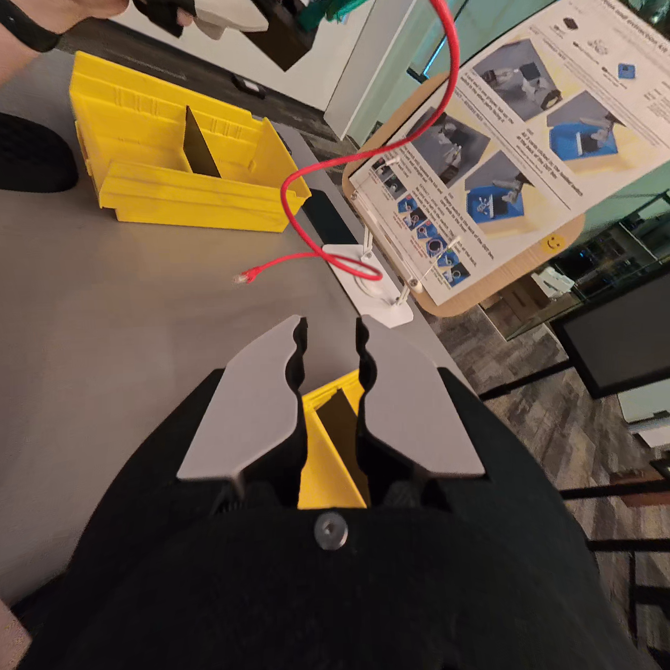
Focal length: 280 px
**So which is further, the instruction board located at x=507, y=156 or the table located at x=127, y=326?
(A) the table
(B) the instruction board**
B

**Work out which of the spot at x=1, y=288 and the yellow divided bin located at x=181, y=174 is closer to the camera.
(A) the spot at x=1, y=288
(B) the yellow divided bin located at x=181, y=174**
A

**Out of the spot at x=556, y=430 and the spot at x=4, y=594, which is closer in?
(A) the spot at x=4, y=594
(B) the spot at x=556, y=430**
A

